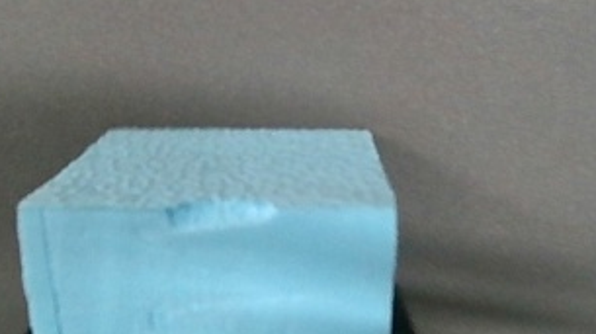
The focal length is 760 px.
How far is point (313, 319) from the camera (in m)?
0.11
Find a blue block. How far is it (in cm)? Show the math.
Pixel: (210, 266)
Edge pixels: (32, 329), (389, 329)
Size in the image = 389 - 32 = 357 px
True size ≈ 5.5 cm
Distance = focal length · true size / size in the image = 760 · 5.5 / 357 = 11.7 cm
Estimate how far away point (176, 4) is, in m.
0.17
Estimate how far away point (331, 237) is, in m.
0.11
